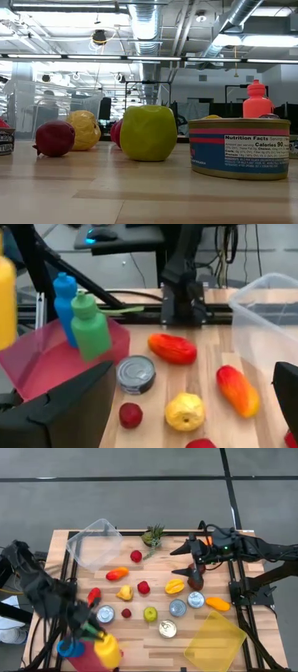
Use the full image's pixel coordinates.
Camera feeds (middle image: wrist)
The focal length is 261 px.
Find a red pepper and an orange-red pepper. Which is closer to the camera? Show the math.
Red pepper: at (172, 348), depth ≈ 60.0 cm
Orange-red pepper: at (237, 390), depth ≈ 51.0 cm
Compare the depths: 51.0 < 60.0
Closer to the camera: orange-red pepper
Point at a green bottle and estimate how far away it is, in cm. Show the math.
Location: (91, 327)
Endpoints: (78, 291), (99, 356)
Apparent span = √((99 − 78)² + (356 − 291)²) = 68 px
True span ≈ 14.7 cm
Distance from the camera = focal length × true span / apparent span = 261 × 14.7 / 68 = 56.4 cm
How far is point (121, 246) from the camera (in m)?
1.03
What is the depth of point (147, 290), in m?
0.87
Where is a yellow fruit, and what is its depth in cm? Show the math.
Location: (185, 412)
Endpoints: (165, 412), (204, 412)
Apparent span = 204 − 165 = 39 px
True span ≈ 7.1 cm
Distance from the camera = focal length × true span / apparent span = 261 × 7.1 / 39 = 47.5 cm
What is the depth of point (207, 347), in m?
0.66
